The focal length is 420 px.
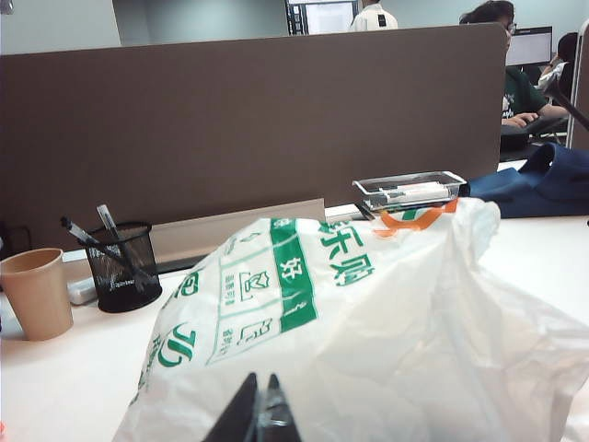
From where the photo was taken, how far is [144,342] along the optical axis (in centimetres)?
47.7

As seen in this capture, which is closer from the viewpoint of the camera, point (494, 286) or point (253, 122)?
point (494, 286)

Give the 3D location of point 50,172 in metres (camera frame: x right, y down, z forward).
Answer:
(-0.410, -0.080, 0.684)

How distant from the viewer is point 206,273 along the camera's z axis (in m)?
0.31

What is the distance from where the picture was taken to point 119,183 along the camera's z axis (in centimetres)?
71.7

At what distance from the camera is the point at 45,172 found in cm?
68.2

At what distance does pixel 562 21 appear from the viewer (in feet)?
14.78

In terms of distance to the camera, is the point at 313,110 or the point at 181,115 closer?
the point at 181,115

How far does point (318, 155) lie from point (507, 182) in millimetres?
345

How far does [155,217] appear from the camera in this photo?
752 millimetres

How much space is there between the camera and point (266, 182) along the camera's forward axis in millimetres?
787

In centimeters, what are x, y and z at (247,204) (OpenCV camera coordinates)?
(-10.5, -3.3, 79.0)

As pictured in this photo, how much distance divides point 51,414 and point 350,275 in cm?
31.6

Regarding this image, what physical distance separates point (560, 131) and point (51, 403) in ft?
5.32

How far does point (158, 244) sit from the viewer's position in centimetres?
72.9

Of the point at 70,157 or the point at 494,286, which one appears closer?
the point at 494,286

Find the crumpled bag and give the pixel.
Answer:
[368,341]

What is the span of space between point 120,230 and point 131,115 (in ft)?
0.69
